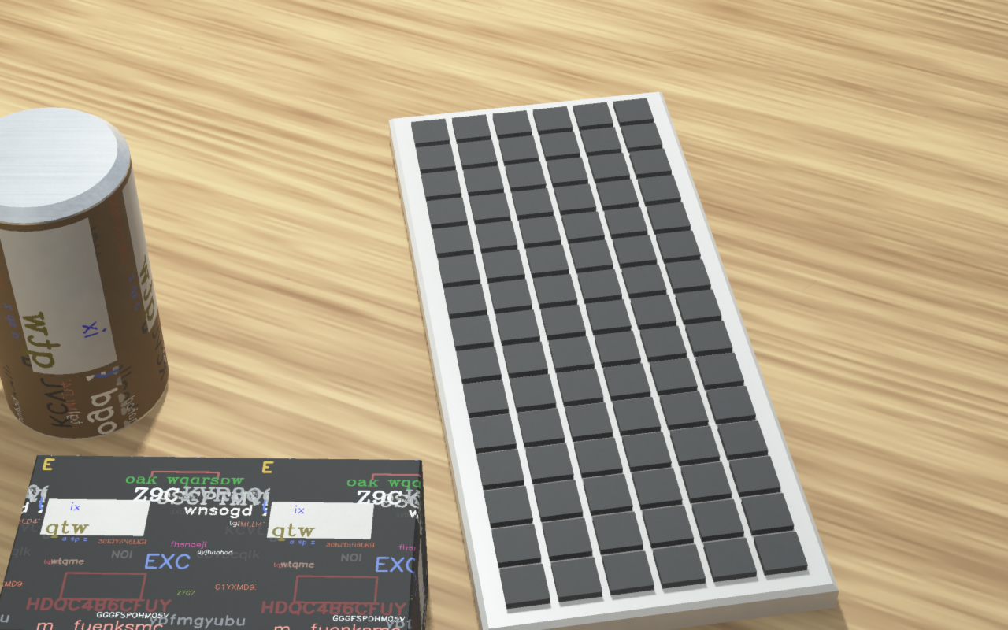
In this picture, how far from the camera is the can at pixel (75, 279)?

0.714 m

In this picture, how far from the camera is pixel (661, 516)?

0.723 m

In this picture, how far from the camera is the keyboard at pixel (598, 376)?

0.776 m

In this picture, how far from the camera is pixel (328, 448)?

0.772 m

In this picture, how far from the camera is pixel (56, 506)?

0.660 m

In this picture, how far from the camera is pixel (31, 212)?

0.692 m

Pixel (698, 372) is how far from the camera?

0.781 m

